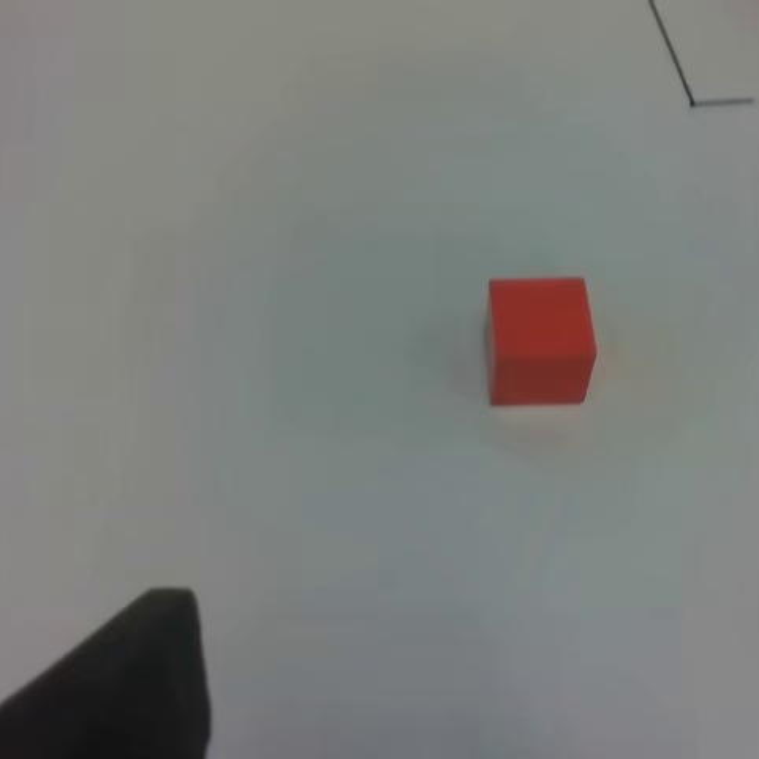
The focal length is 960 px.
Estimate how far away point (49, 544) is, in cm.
36.3
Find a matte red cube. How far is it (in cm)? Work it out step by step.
Position in the image: (541, 342)
Endpoints: (542, 279), (542, 405)
Size in the image = 405 - 279 = 126 px
True size: about 5.3 cm
Depth = focal length * true size / size in the image = 960 * 5.3 / 126 = 40.4 cm
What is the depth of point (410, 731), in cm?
33.0
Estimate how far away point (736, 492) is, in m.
0.382
